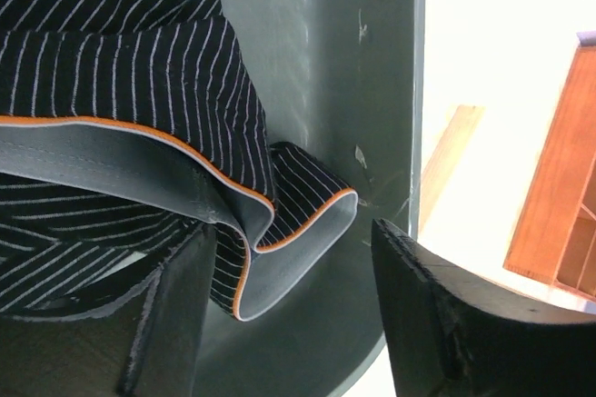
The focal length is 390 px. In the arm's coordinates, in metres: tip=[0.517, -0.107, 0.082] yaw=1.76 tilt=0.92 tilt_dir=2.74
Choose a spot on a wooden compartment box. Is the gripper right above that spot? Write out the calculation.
Wooden compartment box: at (565, 238)
Spot straight below the gripper: (224, 204)
Error right in the image ~ 0.355 m
Error up in the image ~ -0.073 m
Image right, in the arm's axes = (cos(yaw), sin(yaw)) = (cos(1.76), sin(1.76)) = (-0.188, 0.982)
Image up, in the arm's axes = (-sin(yaw), cos(yaw)) = (-0.982, -0.188)
Move = error right * image right + error up * image up = 0.355 * (-0.188, 0.982) + (-0.073) * (-0.982, -0.188) = (0.005, 0.362) m
Target = tip + move = (0.517, -0.107) + (0.005, 0.362) = (0.522, 0.255) m
Distance to move = sqrt(0.005**2 + 0.362**2) = 0.362 m
Lined up (within 0.02 m)? 0.362 >= 0.02, so no
